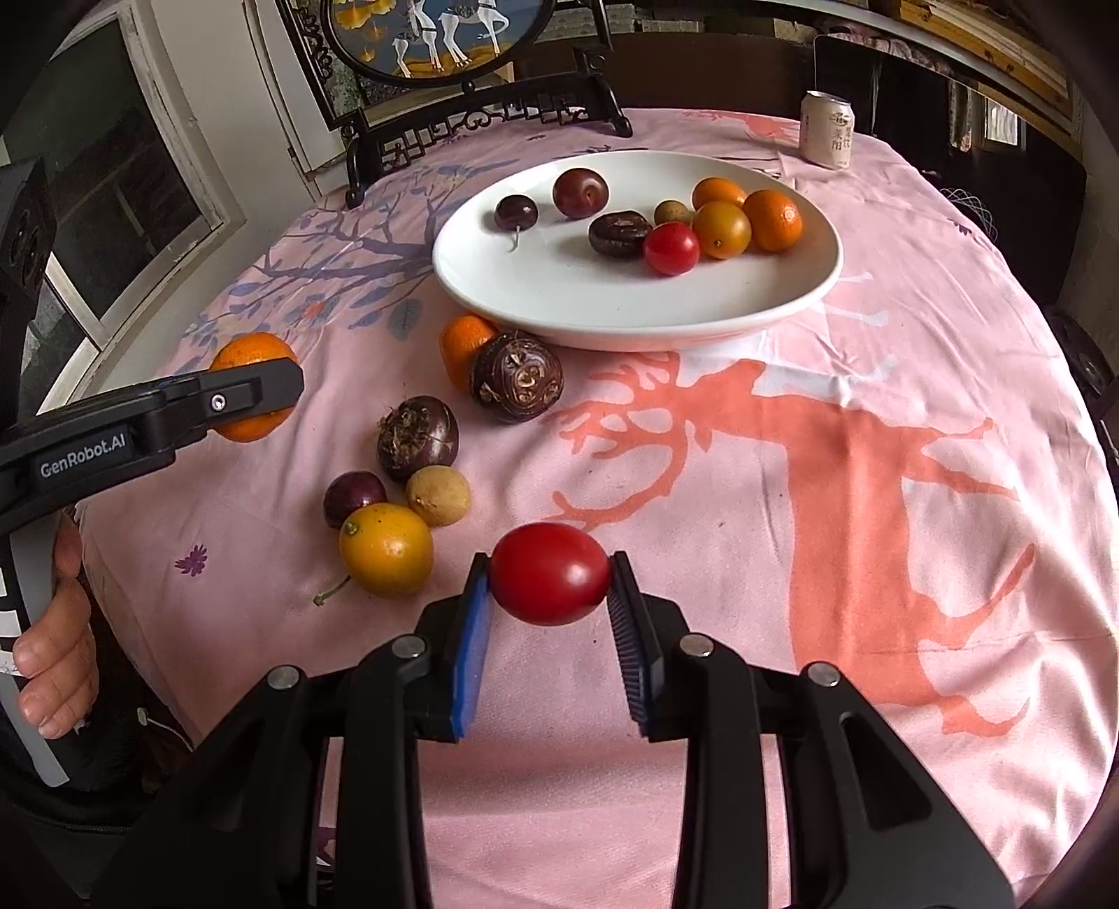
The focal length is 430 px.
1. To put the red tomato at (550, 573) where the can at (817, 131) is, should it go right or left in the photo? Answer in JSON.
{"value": "right"}
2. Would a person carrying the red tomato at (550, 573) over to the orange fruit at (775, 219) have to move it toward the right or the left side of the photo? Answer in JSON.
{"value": "right"}
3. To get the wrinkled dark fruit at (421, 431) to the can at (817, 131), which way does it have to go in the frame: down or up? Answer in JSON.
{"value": "up"}
